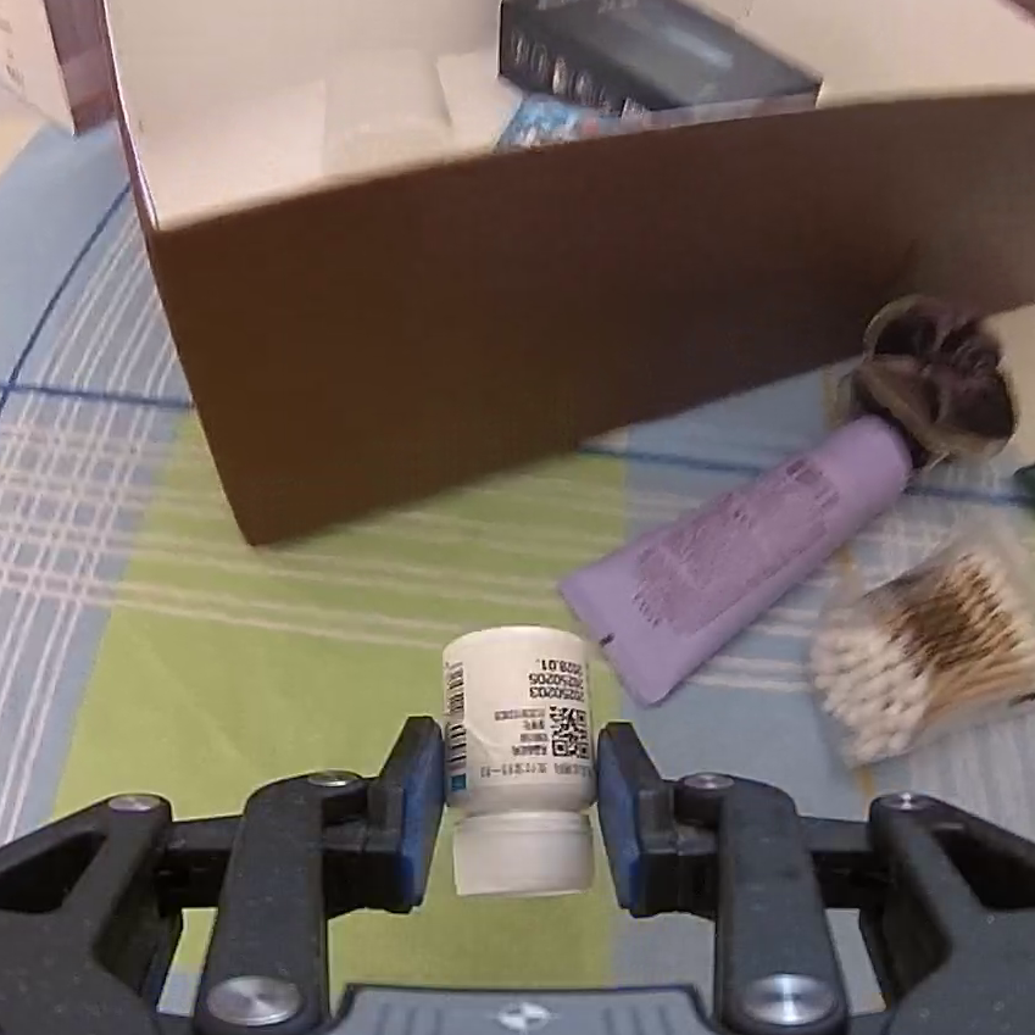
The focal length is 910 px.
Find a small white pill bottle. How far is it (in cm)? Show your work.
Location: (518, 719)
Endpoints: (514, 625), (525, 897)
Span in pixels = √((525 − 514)² + (897 − 625)²) = 272 px
Actual span ≈ 4.6 cm
Distance = focal length × actual span ÷ span in pixels = 910 × 4.6 ÷ 272 = 15.4 cm
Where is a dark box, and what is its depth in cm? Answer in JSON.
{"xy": [650, 49], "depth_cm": 34.2}
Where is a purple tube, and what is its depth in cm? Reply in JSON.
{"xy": [735, 549], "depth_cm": 25.2}
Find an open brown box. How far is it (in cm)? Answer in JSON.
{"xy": [491, 280], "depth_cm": 20.6}
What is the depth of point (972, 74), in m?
0.329
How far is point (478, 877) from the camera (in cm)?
14.0
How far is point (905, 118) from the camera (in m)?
0.211
